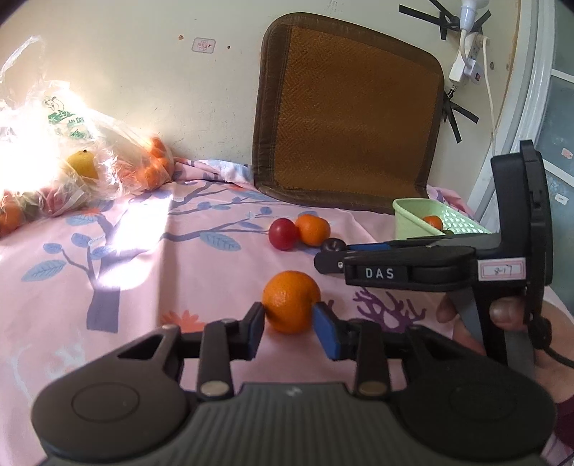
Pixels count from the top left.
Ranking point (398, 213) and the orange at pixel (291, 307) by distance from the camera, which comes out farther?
point (398, 213)
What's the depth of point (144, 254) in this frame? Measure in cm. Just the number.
19
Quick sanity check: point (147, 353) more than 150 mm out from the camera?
nope
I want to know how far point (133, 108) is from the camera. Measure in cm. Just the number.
32
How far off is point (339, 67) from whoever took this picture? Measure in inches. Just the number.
14
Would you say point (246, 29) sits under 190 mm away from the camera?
nope
